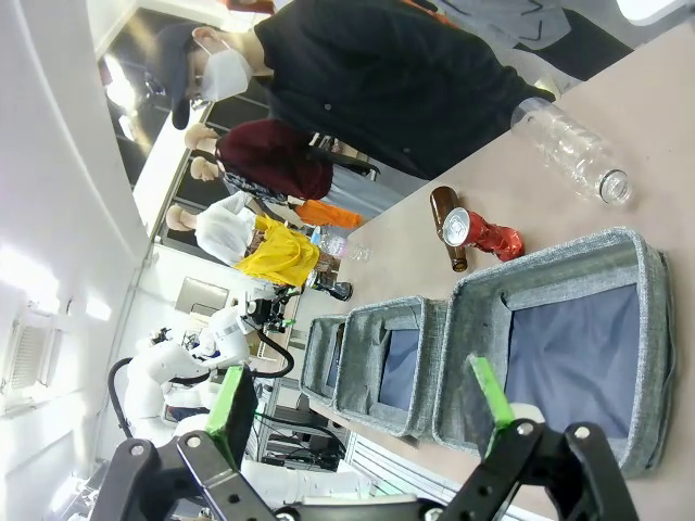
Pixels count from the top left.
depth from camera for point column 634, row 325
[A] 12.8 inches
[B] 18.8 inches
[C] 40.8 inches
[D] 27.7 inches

[A]

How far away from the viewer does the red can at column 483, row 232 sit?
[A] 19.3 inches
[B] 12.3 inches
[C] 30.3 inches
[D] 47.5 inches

[A]

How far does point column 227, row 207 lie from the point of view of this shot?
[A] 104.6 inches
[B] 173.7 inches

[A]

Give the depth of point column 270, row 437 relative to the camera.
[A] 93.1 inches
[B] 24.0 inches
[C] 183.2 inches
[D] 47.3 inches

[A]

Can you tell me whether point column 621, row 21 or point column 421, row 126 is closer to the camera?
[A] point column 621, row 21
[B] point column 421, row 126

[B]

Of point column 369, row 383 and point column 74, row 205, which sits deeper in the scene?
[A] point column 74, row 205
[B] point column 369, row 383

[A]

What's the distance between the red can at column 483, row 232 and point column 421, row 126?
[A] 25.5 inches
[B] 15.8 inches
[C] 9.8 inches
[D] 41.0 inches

[B]

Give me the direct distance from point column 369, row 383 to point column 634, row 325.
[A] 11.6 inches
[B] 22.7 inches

[B]

